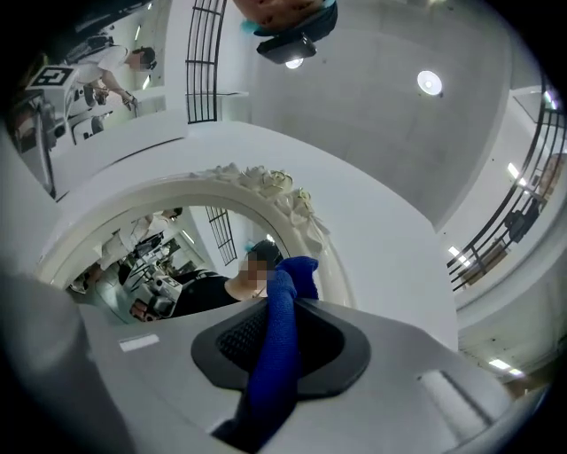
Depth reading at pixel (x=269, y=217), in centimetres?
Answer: 21.2 cm
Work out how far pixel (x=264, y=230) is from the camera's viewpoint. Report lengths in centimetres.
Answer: 23.2 cm
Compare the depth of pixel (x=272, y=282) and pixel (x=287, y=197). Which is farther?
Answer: Pixel (x=287, y=197)
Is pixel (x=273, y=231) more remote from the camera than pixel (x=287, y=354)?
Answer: Yes
